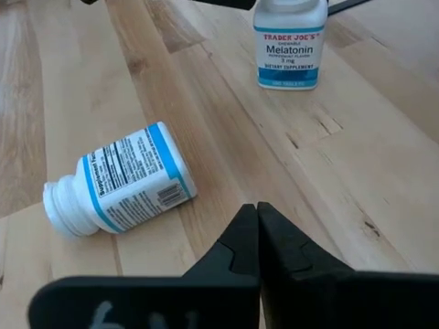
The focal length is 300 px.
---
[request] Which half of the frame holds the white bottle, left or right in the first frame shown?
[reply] left
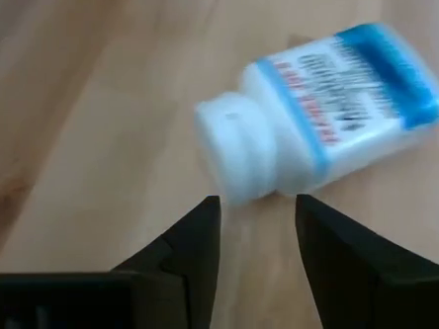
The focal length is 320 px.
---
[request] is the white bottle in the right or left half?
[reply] right
